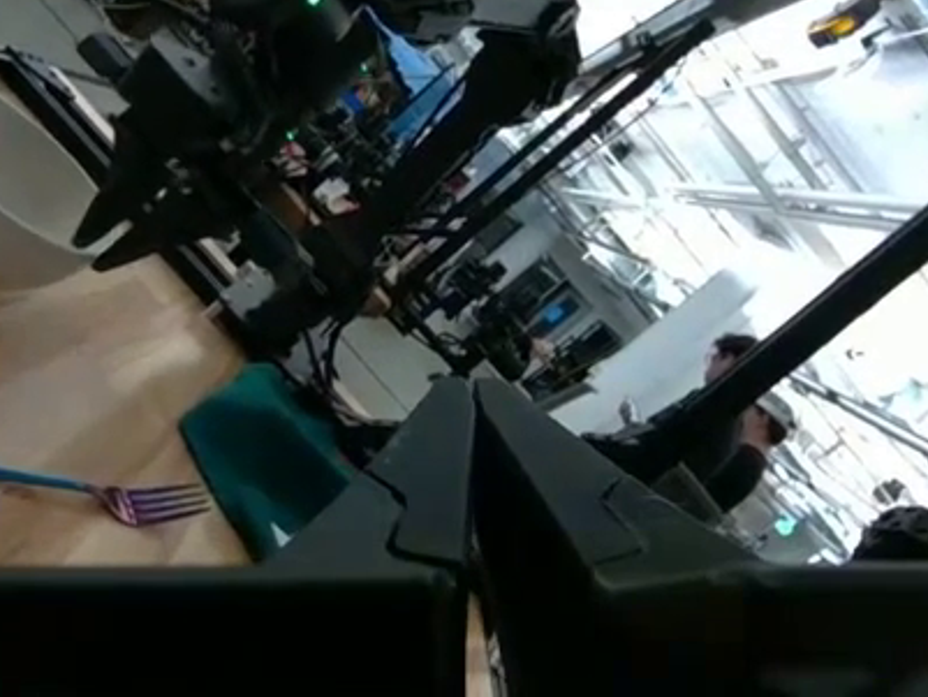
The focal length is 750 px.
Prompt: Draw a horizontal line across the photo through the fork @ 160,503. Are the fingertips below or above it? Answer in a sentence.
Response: The fingertips appear above the fork @ 160,503 in the photo.

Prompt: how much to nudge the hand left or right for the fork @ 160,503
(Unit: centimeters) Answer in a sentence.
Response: Lining my fingers up with the fork @ 160,503 takes a sideways move of 16.6 centimeters to the left.

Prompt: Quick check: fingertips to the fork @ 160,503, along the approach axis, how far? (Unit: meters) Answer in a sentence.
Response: Depth-wise, along the approach, the fork @ 160,503 lies in front of the fingers by 0.287 meters.

